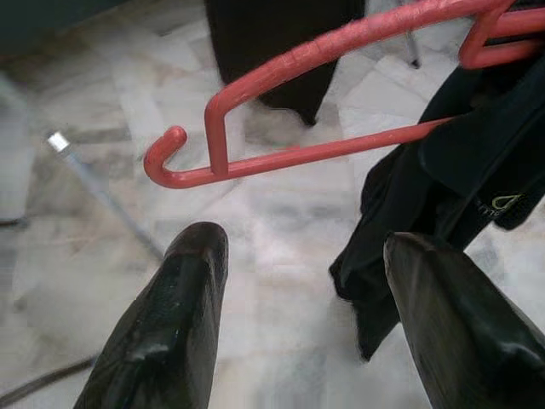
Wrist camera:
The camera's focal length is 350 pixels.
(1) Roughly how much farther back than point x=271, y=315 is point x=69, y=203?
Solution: 6.6 in.
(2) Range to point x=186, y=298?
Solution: 2.5 in.
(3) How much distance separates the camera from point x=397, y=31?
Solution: 5.4 in.
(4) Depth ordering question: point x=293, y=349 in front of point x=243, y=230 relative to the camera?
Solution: Yes.
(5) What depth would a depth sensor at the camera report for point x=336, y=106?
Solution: 44.7 in.
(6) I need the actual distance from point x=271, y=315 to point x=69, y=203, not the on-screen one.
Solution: 25.3 in.
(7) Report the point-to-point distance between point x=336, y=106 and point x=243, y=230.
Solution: 21.3 in.
